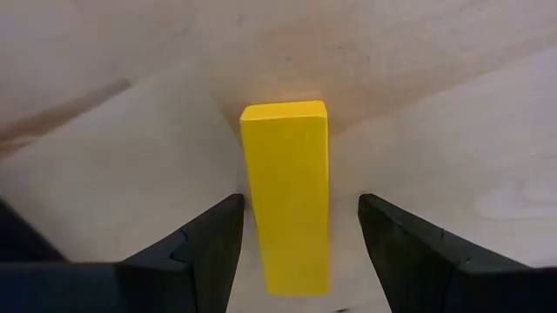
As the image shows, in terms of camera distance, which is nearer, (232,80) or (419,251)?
(419,251)

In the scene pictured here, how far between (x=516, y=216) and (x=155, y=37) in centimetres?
15.1

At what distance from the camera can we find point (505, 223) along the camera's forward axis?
11.6cm

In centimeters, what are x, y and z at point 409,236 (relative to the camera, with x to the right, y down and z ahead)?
(3.4, 2.0, 7.4)

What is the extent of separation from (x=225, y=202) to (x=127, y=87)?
0.052m

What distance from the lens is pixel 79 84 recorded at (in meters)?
0.096

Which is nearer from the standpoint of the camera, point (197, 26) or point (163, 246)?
point (163, 246)

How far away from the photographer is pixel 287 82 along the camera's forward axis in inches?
3.64

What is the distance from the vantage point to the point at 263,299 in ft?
0.484

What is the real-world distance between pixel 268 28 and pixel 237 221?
62 mm

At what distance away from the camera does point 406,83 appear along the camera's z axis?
91 mm

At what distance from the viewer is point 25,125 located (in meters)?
0.105

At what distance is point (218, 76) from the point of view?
0.093m

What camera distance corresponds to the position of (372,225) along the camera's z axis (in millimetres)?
96

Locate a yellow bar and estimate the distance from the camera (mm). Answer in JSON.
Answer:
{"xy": [285, 196], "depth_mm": 92}

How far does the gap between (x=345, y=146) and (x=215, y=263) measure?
0.196 ft

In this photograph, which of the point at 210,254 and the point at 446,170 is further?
the point at 446,170

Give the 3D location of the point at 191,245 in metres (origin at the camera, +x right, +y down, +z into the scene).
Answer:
(-0.021, 0.020, 0.065)
